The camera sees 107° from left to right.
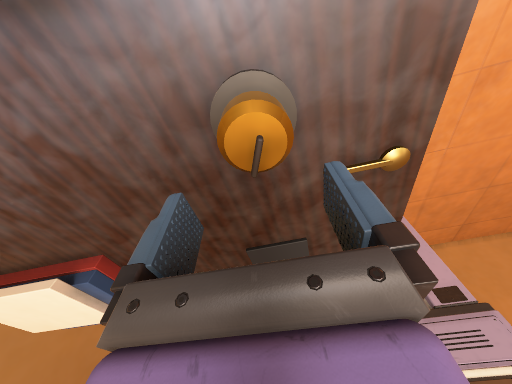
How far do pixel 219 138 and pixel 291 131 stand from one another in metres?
0.062

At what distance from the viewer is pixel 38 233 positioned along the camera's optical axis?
325 mm

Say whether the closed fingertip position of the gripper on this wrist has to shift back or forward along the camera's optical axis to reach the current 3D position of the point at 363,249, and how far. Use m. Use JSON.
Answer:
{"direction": "back", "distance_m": 0.070}

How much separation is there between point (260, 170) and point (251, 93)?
0.218ft

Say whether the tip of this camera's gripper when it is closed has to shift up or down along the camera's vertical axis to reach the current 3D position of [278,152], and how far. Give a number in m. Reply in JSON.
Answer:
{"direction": "up", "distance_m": 0.040}

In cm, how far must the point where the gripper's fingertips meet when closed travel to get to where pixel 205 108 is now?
13.5

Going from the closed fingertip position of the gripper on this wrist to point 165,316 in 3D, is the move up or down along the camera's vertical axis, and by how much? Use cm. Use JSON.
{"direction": "down", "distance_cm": 3.4}

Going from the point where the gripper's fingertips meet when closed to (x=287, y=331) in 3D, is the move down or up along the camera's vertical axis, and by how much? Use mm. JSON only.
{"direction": "down", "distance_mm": 33}

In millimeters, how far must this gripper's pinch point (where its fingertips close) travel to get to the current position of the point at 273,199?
167

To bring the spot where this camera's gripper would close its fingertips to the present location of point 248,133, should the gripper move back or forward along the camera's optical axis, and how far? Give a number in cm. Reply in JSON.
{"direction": "forward", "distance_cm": 2.4}

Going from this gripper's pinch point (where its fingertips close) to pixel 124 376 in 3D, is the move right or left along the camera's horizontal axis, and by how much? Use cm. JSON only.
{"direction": "left", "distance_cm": 3.5}

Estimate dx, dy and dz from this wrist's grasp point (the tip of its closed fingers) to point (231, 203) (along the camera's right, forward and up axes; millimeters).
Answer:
(-39, 167, -13)

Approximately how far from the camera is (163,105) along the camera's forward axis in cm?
20.4

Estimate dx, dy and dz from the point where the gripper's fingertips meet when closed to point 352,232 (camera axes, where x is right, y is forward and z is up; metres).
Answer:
(0.044, -0.044, -0.013)

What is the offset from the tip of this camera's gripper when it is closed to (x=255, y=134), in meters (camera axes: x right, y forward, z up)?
(-0.001, 0.025, 0.052)

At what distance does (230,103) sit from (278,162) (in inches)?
2.62

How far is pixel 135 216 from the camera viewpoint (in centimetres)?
30.8

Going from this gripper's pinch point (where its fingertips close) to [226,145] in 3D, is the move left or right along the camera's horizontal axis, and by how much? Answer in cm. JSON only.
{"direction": "left", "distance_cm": 2.5}

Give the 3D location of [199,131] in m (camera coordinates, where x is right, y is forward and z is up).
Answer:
(-0.067, 0.224, 0.071)

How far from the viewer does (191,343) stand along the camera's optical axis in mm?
54
